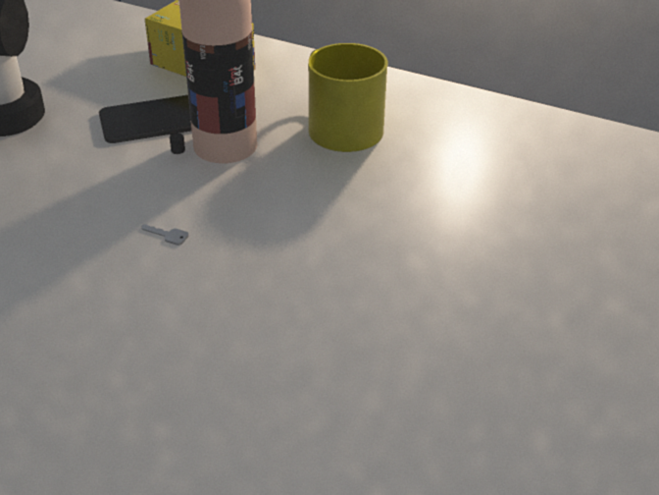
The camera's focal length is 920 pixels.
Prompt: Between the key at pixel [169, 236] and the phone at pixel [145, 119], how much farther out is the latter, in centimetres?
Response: 16.6 cm

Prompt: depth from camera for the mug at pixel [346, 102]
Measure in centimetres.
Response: 103.8 cm

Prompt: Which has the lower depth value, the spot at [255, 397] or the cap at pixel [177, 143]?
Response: the spot at [255, 397]

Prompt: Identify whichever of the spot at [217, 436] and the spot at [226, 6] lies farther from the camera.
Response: the spot at [226, 6]

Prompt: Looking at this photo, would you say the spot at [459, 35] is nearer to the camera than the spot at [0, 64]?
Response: nope

